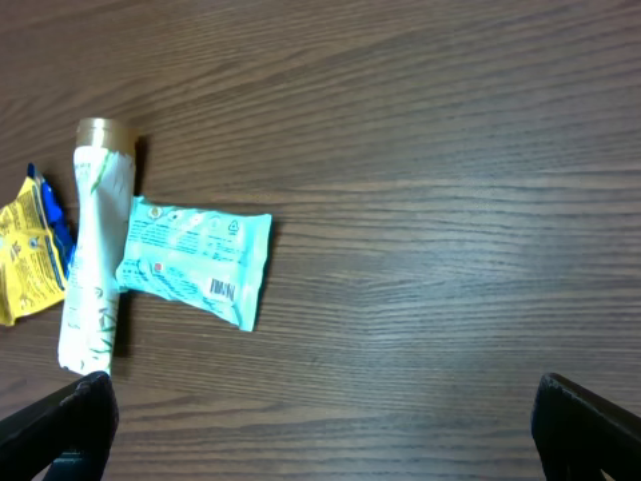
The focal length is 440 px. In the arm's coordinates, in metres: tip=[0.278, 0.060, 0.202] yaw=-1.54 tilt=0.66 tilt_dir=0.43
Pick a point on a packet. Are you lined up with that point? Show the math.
Packet: at (194, 261)
Where the gripper would land, going straight down: (412, 340)
Offset right in the image ≈ -0.161 m
Offset up in the image ≈ 0.057 m
Image right, in the arm's axes = (cos(yaw), sin(yaw)) = (cos(-1.54), sin(-1.54)) = (0.031, -1.000)
Image up, in the arm's axes = (-sin(yaw), cos(yaw)) = (1.000, 0.031)
Move = offset right × image right + offset up × image up = -0.161 × (0.031, -1.000) + 0.057 × (1.000, 0.031) = (0.052, 0.163) m
Target = tip + move = (0.278, 0.060) + (0.052, 0.163) = (0.330, 0.223) m
Length of the move = √(0.052² + 0.163²) = 0.171 m
Lined up (within 0.02 m)? 0.171 ≥ 0.02, so no
